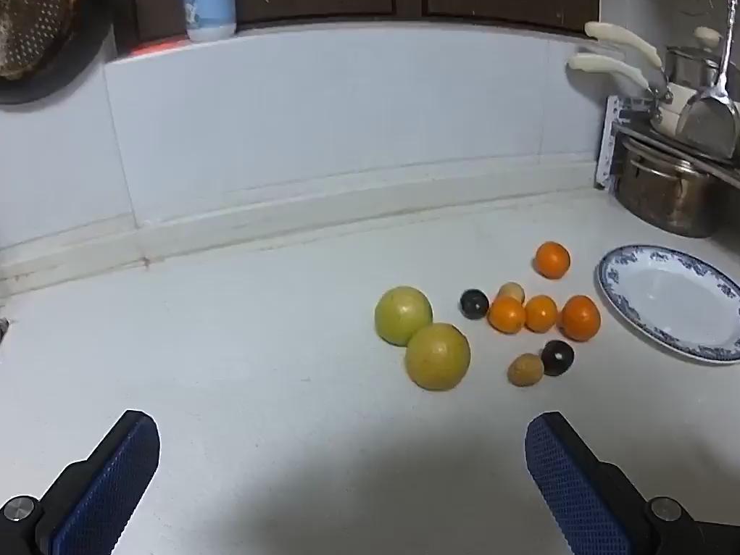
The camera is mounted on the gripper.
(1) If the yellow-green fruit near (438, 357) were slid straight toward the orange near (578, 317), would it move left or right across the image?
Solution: right
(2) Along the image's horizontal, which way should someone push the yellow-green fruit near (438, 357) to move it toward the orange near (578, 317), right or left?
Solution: right
